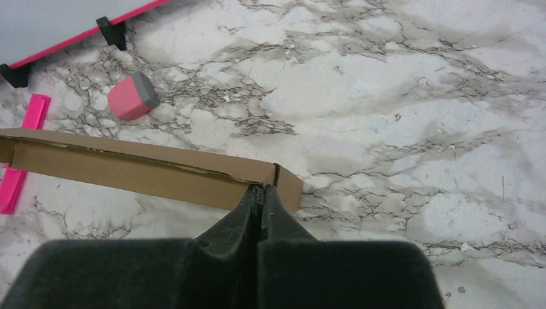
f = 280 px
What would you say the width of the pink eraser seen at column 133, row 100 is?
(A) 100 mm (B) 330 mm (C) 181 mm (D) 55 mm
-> (D)
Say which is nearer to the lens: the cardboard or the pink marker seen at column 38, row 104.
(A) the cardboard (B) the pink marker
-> (A)
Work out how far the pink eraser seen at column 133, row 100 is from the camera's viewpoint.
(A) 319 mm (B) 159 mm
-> (A)
